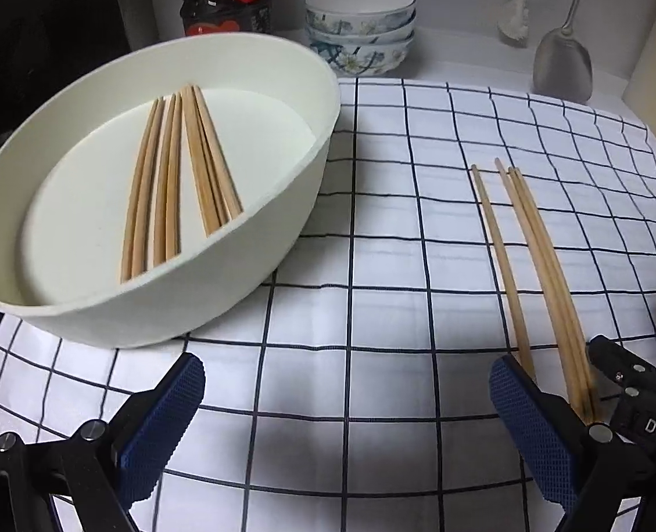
depth to the surface at (448, 69)	39 cm.
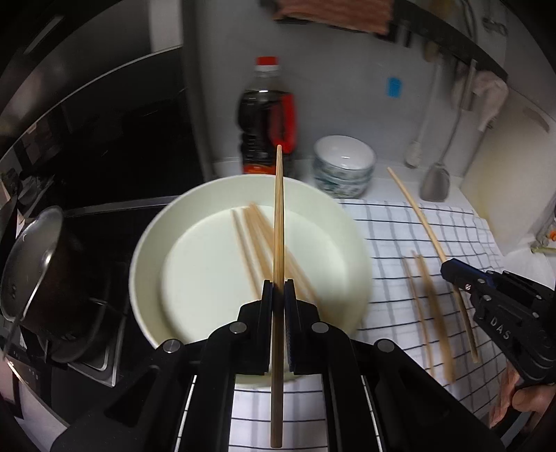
depth to the surface at (330, 83)	32 cm.
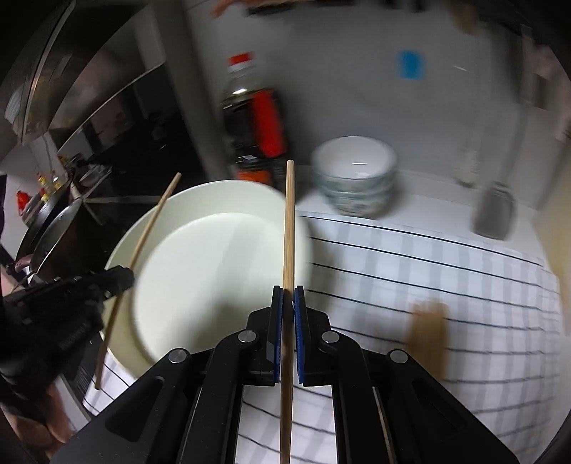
depth to the surface at (463, 167)	27 cm.
